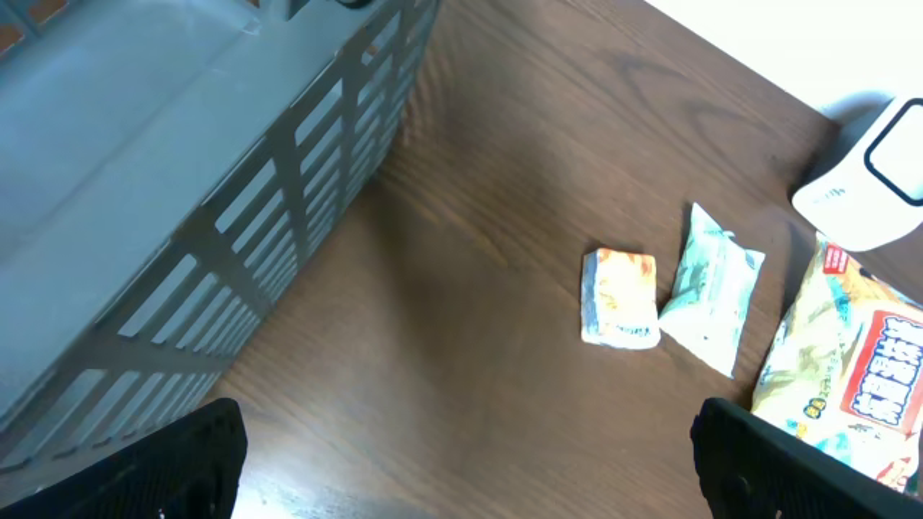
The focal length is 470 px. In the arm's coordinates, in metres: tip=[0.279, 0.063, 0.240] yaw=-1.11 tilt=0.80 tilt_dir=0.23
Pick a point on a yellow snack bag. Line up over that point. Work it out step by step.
Yellow snack bag: at (838, 394)
Going straight down, the gripper lands at: (377, 417)
Offset right in the picture ≈ 0.336 m
Offset up in the picture ≈ 0.020 m
Picture right, in the arm's axes = (cos(yaw), sin(yaw)) = (cos(-1.11), sin(-1.11)) = (0.445, -0.896)
Picture up, in the arm's axes = (-sin(yaw), cos(yaw)) = (0.896, 0.445)
Move = offset right · picture right + offset up · picture up = 0.336 · (0.445, -0.896) + 0.020 · (0.896, 0.445) = (0.167, -0.292) m
Goal = tip + move = (0.279, 0.063) + (0.167, -0.292) = (0.446, -0.229) m
Length of the move = √(0.167² + (-0.292)²) = 0.336 m
Lined up to begin with (within 0.02 m)? 0.336 ≥ 0.02, so no
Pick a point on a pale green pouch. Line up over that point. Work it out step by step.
Pale green pouch: at (703, 316)
Going straight down, the gripper lands at: (377, 417)
Offset right in the picture ≈ 0.243 m
Offset up in the picture ≈ 0.077 m
Picture right, in the arm's axes = (cos(yaw), sin(yaw)) = (cos(-1.11), sin(-1.11)) = (0.445, -0.896)
Picture up, in the arm's axes = (-sin(yaw), cos(yaw)) = (0.896, 0.445)
Move = offset right · picture right + offset up · picture up = 0.243 · (0.445, -0.896) + 0.077 · (0.896, 0.445) = (0.177, -0.183) m
Goal = tip + move = (0.279, 0.063) + (0.177, -0.183) = (0.456, -0.120) m
Length of the move = √(0.177² + (-0.183)²) = 0.255 m
Lined up to begin with (within 0.02 m)? 0.255 ≥ 0.02, so no
